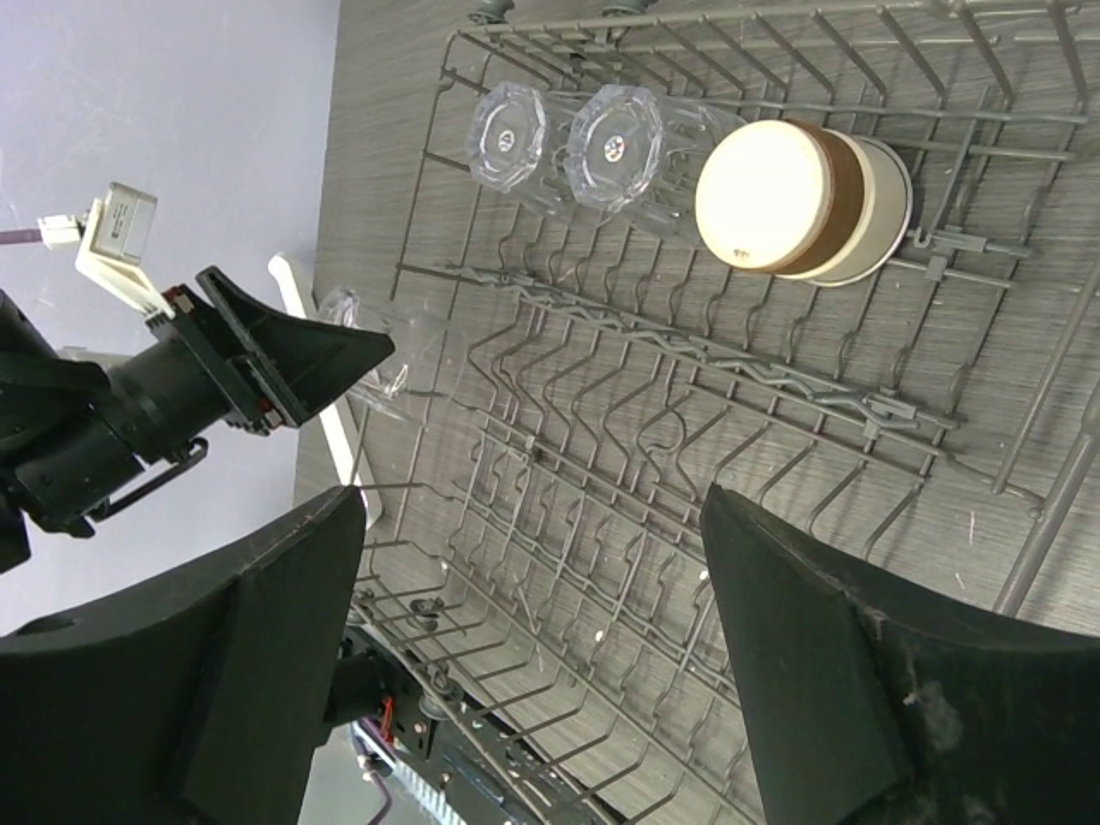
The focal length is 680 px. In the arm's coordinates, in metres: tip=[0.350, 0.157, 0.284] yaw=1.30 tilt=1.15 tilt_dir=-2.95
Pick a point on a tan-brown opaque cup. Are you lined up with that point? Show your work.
Tan-brown opaque cup: at (800, 201)
Where the gripper would land if it went straight down: (910, 484)
Error right in the picture ≈ -0.010 m
Error up in the picture ≈ 0.121 m
Picture right, in the arm's axes = (cos(yaw), sin(yaw)) = (cos(1.30), sin(1.30)) = (0.267, 0.964)
Picture up, in the arm's axes = (-sin(yaw), cos(yaw)) = (-0.964, 0.267)
Move = error right * picture right + error up * picture up = -0.010 * (0.267, 0.964) + 0.121 * (-0.964, 0.267) = (-0.119, 0.023) m
New position = tip + move = (0.350, 0.157) + (-0.119, 0.023) = (0.231, 0.180) m
Length of the move = sqrt((-0.119)^2 + 0.023^2) = 0.121 m
Lined up (within 0.02 m)? 0.121 >= 0.02, so no
